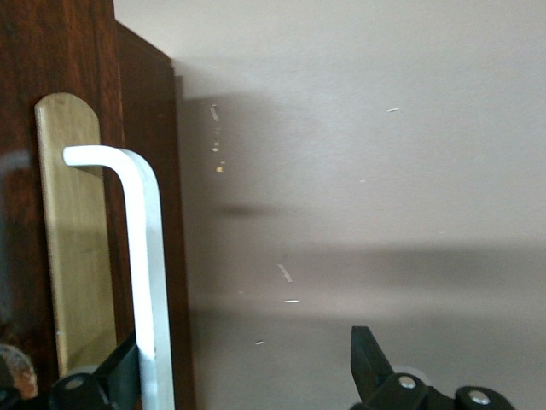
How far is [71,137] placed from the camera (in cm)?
13.1

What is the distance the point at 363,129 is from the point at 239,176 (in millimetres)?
103

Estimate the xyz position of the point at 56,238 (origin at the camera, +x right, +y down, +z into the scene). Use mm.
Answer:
(-83, 11, 125)

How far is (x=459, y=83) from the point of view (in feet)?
0.74

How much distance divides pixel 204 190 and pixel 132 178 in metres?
0.16

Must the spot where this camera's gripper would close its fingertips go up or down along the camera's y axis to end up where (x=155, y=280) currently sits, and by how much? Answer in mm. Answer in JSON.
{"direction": "up", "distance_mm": 36}

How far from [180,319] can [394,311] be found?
17.1 centimetres

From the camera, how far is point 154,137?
0.24 meters

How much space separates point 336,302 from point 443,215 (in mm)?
103

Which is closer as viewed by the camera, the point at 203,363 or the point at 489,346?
the point at 489,346

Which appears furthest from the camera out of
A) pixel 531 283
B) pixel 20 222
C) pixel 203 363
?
pixel 203 363

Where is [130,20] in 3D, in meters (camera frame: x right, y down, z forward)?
(-0.122, -0.158, 0.275)

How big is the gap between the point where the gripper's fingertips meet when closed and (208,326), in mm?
139

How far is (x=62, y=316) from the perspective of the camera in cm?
12.5

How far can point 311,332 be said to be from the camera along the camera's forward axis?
0.879ft

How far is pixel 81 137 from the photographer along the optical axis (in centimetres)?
13.5

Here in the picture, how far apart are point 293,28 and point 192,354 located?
283 mm

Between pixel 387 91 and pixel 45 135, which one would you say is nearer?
pixel 45 135

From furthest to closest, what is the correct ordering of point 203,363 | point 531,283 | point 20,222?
point 203,363
point 531,283
point 20,222

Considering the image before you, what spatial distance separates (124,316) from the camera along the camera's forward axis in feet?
0.49

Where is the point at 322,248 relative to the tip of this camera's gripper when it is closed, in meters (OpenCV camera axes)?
(0.047, -0.031, 0.095)

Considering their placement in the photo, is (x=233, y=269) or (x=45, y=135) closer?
(x=45, y=135)

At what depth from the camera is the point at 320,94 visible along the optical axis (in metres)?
0.25

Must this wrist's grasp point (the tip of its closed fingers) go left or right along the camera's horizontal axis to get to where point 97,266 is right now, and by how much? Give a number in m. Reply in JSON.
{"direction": "left", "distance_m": 0.065}

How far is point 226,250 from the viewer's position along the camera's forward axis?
0.28 metres

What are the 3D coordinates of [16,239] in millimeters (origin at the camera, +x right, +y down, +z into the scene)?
(-92, 11, 116)

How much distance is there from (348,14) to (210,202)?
17.6 cm
